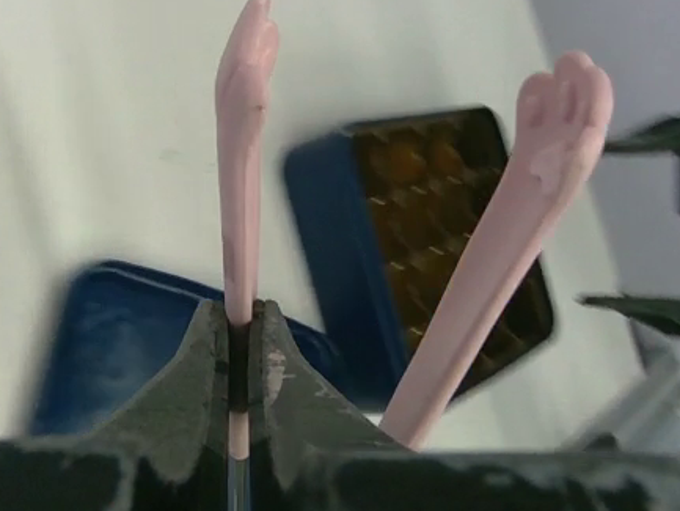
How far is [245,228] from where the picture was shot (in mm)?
125

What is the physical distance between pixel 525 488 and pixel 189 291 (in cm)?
35.0

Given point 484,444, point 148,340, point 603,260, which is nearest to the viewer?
point 148,340

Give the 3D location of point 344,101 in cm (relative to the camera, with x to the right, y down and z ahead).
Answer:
(0.2, -11.4, 50.2)

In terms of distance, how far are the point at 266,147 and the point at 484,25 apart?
33.8cm

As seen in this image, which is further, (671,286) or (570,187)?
(671,286)

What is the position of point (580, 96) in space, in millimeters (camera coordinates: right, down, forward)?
(39, -26, 116)

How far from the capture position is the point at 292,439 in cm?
7.6

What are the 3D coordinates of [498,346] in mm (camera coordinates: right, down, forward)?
(111, 65, 508)

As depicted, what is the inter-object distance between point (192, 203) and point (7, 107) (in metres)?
0.12

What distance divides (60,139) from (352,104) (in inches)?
9.35

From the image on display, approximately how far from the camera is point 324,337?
437 mm

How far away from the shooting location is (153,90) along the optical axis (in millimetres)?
380

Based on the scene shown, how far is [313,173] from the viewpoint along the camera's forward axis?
0.42 m

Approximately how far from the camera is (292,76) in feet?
1.53

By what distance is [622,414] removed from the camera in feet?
2.35

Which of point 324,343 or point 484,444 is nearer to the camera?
point 324,343

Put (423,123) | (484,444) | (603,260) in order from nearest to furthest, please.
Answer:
1. (423,123)
2. (484,444)
3. (603,260)

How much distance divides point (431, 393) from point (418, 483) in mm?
113

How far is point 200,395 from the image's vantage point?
91mm

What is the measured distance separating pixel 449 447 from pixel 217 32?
337 mm

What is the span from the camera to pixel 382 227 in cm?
44.7

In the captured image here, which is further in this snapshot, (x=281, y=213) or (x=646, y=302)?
(x=281, y=213)
